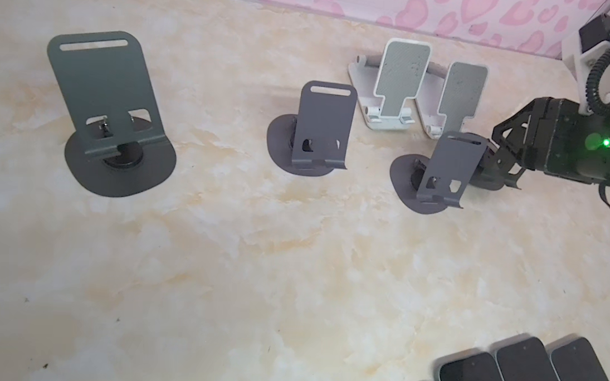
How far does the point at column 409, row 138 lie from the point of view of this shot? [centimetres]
Approximately 49.2 cm.
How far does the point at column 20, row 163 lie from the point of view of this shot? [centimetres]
Approximately 36.6 cm.
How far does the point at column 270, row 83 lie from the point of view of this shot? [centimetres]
Approximately 48.2 cm.
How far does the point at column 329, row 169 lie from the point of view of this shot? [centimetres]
Approximately 43.3 cm.
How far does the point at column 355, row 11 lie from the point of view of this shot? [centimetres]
Approximately 62.3 cm.
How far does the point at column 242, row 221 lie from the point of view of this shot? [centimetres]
Approximately 38.0 cm.
